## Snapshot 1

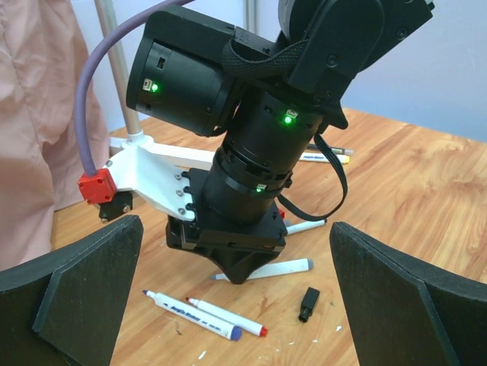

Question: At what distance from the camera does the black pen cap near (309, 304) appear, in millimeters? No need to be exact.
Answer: 309

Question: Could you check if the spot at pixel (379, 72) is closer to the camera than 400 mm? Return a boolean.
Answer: false

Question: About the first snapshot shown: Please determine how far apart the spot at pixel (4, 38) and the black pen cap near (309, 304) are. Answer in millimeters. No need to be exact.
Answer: 412

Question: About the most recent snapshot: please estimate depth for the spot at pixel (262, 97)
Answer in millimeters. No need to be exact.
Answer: 205

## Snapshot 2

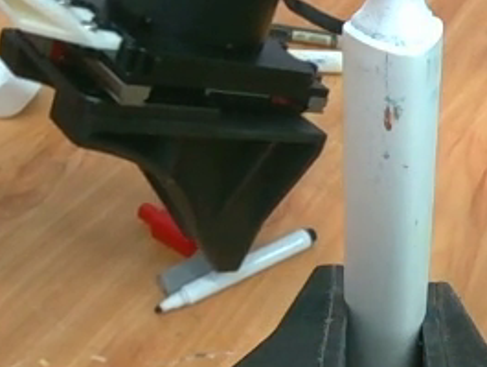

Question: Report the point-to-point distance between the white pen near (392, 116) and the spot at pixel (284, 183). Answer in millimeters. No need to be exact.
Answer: 227

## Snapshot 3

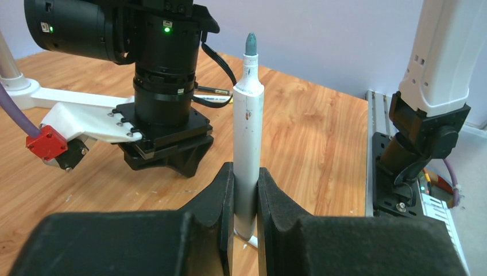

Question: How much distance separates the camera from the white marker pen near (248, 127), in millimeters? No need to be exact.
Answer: 99

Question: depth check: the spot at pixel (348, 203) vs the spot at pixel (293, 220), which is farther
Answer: spot at pixel (348, 203)

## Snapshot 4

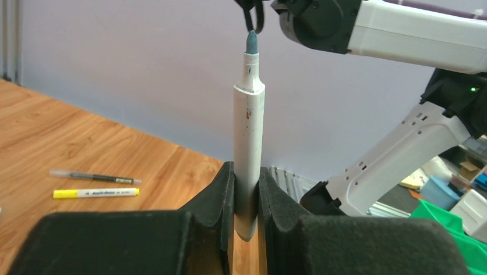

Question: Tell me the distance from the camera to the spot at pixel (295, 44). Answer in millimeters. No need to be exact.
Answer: 595

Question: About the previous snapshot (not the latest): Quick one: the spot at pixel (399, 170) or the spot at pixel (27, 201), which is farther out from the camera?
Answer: spot at pixel (399, 170)

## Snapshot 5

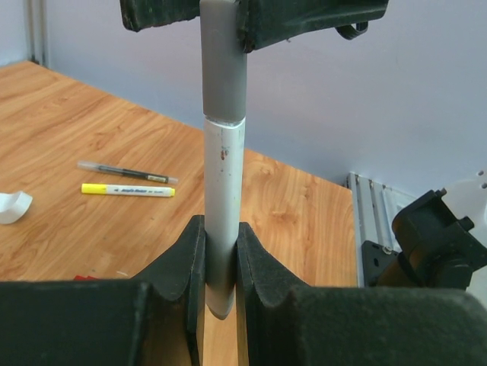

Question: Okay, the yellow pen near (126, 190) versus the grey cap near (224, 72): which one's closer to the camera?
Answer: grey cap

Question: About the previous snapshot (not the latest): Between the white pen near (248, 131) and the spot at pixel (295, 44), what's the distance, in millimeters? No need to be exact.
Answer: 554

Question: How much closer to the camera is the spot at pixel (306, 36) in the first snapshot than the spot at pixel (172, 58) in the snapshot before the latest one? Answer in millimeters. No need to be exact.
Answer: 449

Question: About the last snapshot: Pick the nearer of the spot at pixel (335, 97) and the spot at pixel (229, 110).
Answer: spot at pixel (229, 110)

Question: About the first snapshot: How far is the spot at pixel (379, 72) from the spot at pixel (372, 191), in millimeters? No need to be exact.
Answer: 369

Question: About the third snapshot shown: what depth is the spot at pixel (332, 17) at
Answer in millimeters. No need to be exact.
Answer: 602

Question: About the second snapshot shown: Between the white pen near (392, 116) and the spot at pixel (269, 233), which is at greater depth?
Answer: spot at pixel (269, 233)

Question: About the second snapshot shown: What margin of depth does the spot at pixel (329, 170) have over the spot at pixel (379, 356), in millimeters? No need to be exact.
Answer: 317

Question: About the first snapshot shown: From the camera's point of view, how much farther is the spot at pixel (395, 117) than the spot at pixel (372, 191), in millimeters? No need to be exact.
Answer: 264

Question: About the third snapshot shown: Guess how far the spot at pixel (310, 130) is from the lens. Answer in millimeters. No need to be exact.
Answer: 481

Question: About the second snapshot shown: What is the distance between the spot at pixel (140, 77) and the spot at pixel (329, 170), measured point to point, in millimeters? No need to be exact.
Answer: 199

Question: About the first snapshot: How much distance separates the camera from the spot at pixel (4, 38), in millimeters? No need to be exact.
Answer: 337

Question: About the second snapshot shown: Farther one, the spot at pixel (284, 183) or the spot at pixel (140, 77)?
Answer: spot at pixel (284, 183)

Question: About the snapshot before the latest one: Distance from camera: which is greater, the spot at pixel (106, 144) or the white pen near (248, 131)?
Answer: spot at pixel (106, 144)

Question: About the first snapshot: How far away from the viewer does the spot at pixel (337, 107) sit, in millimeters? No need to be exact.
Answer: 207

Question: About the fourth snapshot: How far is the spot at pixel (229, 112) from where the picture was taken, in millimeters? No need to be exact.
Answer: 675

